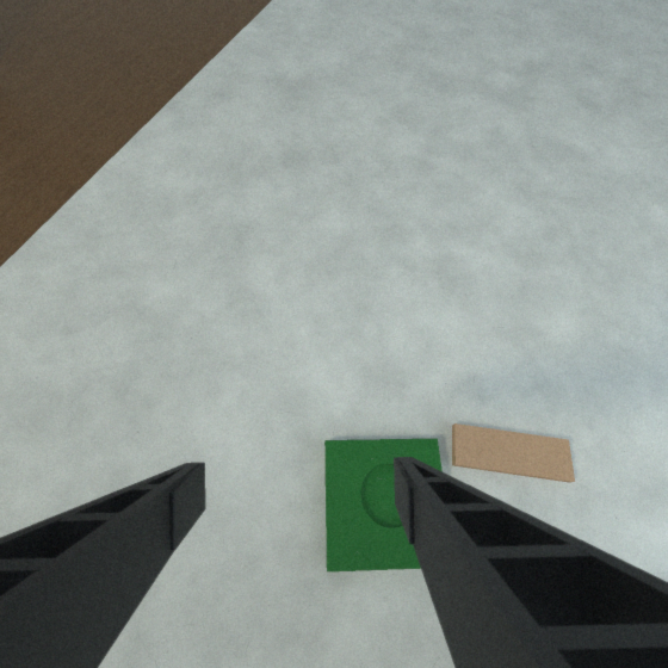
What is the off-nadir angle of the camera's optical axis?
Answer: 27 degrees
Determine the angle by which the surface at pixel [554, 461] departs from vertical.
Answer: 90 degrees
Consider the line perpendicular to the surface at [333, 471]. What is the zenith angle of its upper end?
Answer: 0 degrees
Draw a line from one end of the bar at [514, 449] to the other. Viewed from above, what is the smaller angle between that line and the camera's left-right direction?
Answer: 8 degrees
